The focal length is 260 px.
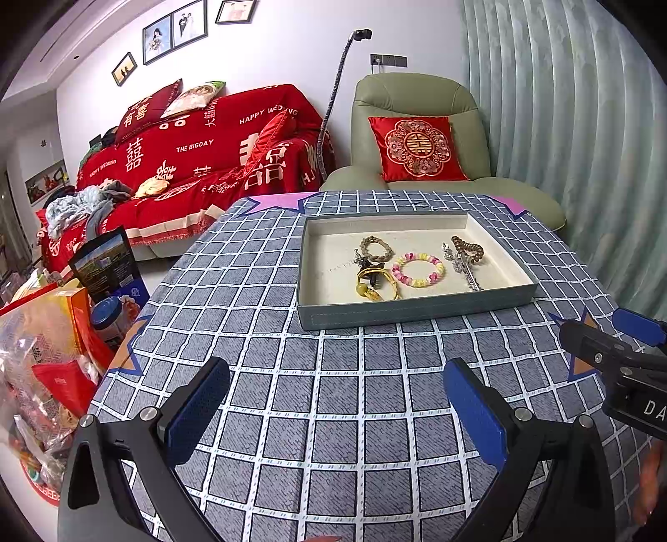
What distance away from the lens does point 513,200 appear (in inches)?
22.07

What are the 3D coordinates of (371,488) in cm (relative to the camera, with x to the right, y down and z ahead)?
(2.4, 14.4, 13.9)

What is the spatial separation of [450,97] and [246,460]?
5.342ft

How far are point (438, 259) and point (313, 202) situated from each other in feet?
1.087

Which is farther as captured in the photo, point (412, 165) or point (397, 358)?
point (412, 165)

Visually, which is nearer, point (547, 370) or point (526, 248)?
point (547, 370)

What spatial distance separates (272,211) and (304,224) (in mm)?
181

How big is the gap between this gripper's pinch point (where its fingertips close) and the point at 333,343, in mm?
120

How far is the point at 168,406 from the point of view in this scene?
0.067 meters

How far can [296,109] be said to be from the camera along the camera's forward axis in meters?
1.320

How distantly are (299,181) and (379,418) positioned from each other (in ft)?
3.064

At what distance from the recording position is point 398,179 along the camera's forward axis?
1034 mm

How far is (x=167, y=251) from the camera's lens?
121.4 centimetres

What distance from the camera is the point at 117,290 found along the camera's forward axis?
0.467 m

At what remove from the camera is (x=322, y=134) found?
0.863 metres

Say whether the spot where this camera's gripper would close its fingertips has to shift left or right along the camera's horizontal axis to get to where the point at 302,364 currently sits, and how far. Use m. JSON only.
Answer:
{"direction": "left", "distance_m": 0.032}

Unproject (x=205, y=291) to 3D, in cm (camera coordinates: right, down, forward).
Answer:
(-18.2, 0.8, 32.5)

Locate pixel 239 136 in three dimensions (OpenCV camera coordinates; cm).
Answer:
(-61.2, -93.9, 134.8)

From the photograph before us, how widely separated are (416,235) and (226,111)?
1.605m

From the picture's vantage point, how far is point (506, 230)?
0.427m

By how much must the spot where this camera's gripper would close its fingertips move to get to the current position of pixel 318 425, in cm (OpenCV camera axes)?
(-1.4, 7.6, 5.3)

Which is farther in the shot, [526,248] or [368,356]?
[526,248]

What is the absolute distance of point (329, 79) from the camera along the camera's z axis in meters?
1.334

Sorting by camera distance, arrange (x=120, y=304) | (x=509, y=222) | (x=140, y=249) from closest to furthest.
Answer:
(x=120, y=304)
(x=509, y=222)
(x=140, y=249)

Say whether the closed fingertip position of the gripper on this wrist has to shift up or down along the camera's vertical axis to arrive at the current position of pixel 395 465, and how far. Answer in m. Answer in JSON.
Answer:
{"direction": "down", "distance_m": 0.097}

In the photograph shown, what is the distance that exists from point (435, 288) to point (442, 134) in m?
1.085

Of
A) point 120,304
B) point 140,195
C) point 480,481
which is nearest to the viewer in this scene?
point 480,481
